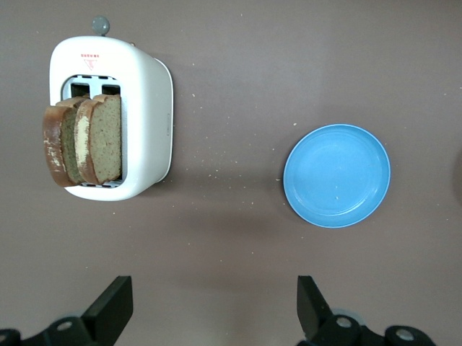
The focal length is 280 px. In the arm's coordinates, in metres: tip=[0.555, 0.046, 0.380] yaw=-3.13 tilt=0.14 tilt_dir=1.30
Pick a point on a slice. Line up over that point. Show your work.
Slice: pixel (60, 115)
Spot straight below the gripper: (236, 163)
Offset right in the image ~ -0.187 m
Offset up in the image ~ 0.098 m
Image right, in the arm's axes = (cos(yaw), sin(yaw)) = (cos(-3.13), sin(-3.13)) = (-1.000, -0.012)
Image up, in the arm's axes = (-sin(yaw), cos(yaw)) = (0.012, -1.000)
Move = offset right * image right + offset up * image up = -0.187 * (-1.000, -0.012) + 0.098 * (0.012, -1.000) = (0.188, -0.096) m
Goal = tip + move = (0.555, 0.046) + (0.188, -0.096) = (0.743, -0.050) m
Length of the move = sqrt(0.188**2 + (-0.096)**2) = 0.211 m
Lined up before the move (within 0.02 m)? 0.211 >= 0.02, so no
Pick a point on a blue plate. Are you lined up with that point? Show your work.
Blue plate: pixel (337, 169)
Spot straight below the gripper: (236, 163)
Offset right in the image ~ 0.194 m
Offset up in the image ~ -0.014 m
Image right, in the arm's axes = (cos(yaw), sin(yaw)) = (cos(-3.13), sin(-3.13)) = (-1.000, -0.012)
Image up, in the arm's axes = (-sin(yaw), cos(yaw)) = (0.012, -1.000)
Move = offset right * image right + offset up * image up = 0.194 * (-1.000, -0.012) + (-0.014) * (0.012, -1.000) = (-0.194, 0.012) m
Goal = tip + move = (0.555, 0.046) + (-0.194, 0.012) = (0.361, 0.058) m
Length of the move = sqrt((-0.194)**2 + 0.012**2) = 0.194 m
Lined up (within 0.02 m)? 0.194 >= 0.02, so no
